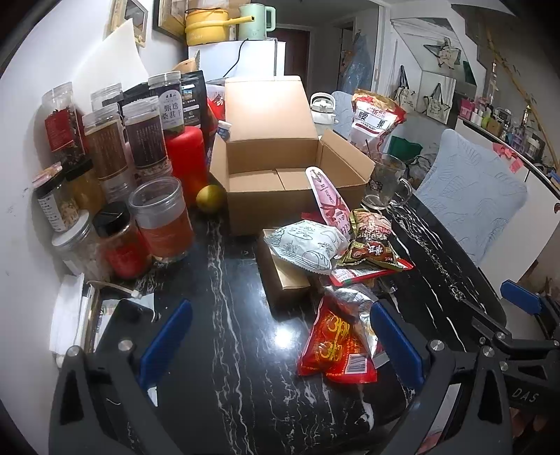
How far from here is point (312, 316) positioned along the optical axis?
0.849 ft

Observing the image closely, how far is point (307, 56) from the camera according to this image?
284.1 cm

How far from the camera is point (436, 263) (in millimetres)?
328

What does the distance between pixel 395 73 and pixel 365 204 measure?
2098 mm

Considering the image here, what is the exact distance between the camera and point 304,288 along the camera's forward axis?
241 mm

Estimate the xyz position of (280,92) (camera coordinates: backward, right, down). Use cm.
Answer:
(-50.9, 0.3, -40.8)

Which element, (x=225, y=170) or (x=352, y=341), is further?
(x=225, y=170)

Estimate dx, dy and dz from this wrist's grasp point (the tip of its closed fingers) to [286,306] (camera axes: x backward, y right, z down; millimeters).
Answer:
(-134, 10, 55)

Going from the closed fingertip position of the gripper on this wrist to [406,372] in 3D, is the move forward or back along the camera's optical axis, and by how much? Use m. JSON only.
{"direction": "back", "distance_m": 0.068}

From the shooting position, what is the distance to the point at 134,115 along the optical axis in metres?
0.21

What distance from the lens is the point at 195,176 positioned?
37.6 centimetres

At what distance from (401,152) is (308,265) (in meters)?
2.37

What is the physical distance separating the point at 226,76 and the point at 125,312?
1.14 metres

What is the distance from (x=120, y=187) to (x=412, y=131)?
105.60 inches

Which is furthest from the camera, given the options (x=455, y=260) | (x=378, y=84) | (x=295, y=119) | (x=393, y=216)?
(x=378, y=84)

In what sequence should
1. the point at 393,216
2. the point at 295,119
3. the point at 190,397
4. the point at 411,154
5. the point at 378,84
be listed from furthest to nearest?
the point at 411,154
the point at 378,84
the point at 295,119
the point at 393,216
the point at 190,397

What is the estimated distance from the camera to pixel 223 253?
33.2 cm

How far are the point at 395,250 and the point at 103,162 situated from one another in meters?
0.49

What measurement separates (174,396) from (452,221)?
905mm

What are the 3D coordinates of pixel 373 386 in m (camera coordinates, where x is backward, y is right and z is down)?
(-0.186, 0.109, 0.173)

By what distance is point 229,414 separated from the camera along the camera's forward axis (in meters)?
0.16

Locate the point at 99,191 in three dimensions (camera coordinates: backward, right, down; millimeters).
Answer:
(-241, -278, -70)

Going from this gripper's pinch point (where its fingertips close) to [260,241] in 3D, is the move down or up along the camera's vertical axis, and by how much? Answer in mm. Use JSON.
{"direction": "up", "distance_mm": 28}

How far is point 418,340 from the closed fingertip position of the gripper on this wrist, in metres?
0.09

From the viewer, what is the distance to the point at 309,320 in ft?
0.84

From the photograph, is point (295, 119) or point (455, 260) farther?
point (295, 119)

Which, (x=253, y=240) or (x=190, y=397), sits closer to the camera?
(x=190, y=397)
